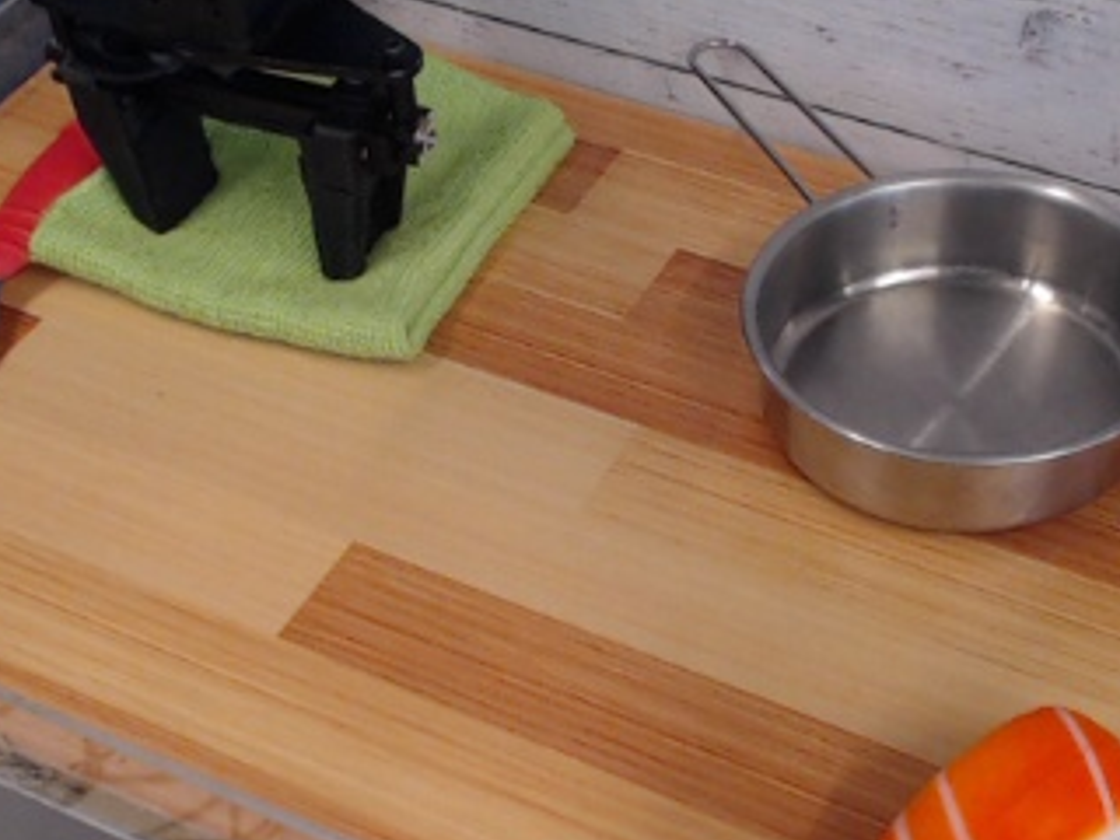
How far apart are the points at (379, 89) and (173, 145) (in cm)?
7.5
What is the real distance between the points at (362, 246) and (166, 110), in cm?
6.5
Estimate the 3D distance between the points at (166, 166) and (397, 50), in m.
0.087
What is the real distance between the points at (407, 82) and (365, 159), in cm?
2.4
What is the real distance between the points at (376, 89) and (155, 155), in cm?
7.3
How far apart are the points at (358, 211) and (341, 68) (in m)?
0.038
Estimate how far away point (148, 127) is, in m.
0.528
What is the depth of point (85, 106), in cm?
51.1
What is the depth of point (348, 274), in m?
0.522
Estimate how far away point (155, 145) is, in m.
0.529
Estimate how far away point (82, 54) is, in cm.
50.8
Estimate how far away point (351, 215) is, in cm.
50.2
